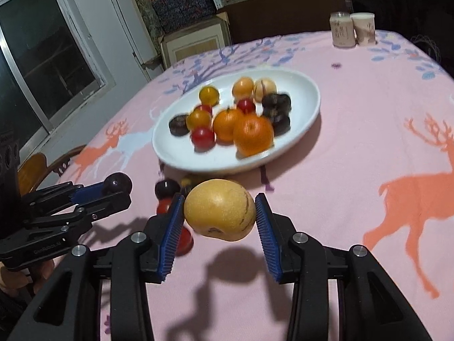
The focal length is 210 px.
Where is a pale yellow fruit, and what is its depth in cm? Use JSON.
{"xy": [219, 209], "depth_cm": 10.4}
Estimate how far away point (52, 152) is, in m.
0.990
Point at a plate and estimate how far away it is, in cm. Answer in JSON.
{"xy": [175, 151], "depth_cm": 29.7}
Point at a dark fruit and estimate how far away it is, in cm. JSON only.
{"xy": [177, 124], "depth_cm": 32.2}
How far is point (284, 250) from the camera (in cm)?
7.2
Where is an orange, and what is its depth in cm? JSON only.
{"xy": [253, 131], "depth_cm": 21.9}
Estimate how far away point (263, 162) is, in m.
0.211
